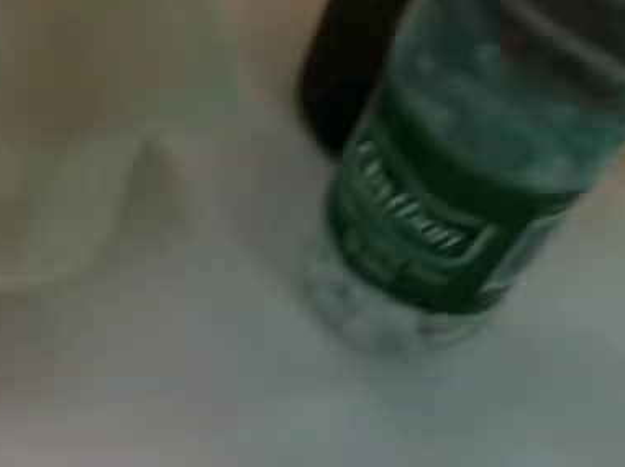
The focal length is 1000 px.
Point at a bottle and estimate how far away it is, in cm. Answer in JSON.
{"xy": [519, 86], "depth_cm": 21.1}
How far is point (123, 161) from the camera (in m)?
0.27
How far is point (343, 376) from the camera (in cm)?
28.0
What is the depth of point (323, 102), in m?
0.30
